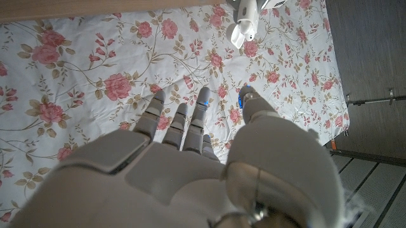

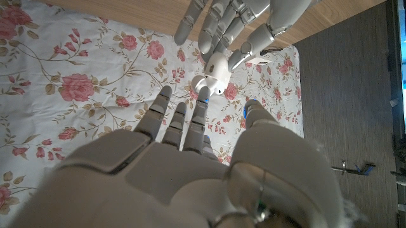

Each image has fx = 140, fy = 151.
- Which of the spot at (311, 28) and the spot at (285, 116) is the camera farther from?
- The spot at (285, 116) is farther.
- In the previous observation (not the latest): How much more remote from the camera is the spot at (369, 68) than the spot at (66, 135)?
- About 83.4 centimeters further away.
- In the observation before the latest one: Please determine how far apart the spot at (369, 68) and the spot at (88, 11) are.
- About 202.2 centimeters apart.
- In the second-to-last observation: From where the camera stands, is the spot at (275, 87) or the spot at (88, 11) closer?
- It looks like the spot at (88, 11) is nearer.
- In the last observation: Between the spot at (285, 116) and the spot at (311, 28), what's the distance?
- 46.7 centimeters
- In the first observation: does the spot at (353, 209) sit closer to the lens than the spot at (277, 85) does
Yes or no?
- no
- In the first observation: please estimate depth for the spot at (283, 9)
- I'd say 75.8 centimeters.
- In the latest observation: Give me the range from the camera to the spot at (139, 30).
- About 50.6 centimeters from the camera.
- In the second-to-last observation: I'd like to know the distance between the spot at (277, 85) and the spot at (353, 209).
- It comes to 136.7 centimeters.
